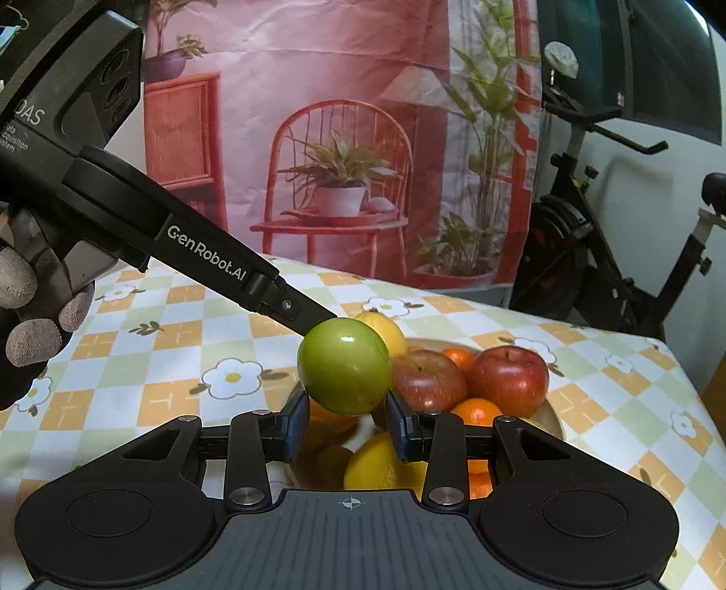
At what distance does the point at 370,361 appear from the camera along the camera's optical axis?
4.94 inches

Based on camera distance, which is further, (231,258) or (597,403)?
(597,403)

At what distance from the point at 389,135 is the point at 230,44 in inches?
19.85

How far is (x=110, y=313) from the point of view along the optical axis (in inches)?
14.59

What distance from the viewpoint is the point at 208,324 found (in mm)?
359

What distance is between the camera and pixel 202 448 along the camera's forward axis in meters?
0.083

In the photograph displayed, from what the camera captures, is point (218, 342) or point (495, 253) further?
point (495, 253)

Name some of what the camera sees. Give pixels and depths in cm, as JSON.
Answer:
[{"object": "green apple", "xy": [345, 366], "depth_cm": 12.3}]

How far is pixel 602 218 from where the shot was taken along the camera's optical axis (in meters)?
1.067

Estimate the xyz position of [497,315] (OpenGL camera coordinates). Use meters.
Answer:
(0.186, 0.003, -0.396)

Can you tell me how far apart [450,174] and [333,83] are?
449 millimetres

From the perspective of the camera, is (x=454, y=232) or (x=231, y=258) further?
(x=454, y=232)

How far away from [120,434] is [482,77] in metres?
1.184

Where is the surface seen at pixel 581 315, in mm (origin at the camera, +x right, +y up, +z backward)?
(861, 9, -1036)

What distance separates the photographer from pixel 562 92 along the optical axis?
90.2 cm

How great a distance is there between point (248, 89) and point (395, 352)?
2.609 feet

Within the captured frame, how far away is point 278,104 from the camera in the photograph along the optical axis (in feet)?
2.378

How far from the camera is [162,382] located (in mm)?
267
